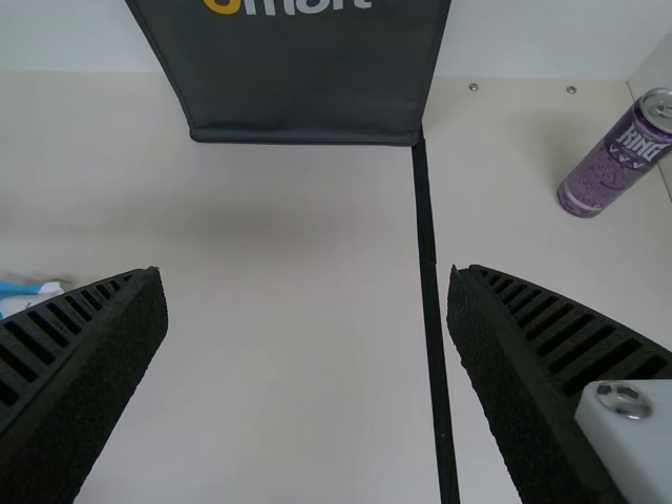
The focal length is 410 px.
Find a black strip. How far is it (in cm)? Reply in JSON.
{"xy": [446, 440], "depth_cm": 39.6}
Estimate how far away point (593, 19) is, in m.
0.52
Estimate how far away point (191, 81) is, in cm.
45.7
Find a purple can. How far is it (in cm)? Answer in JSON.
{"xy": [637, 142], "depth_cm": 38.4}
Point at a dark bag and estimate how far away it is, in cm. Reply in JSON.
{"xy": [263, 70], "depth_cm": 44.1}
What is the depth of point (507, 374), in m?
0.08
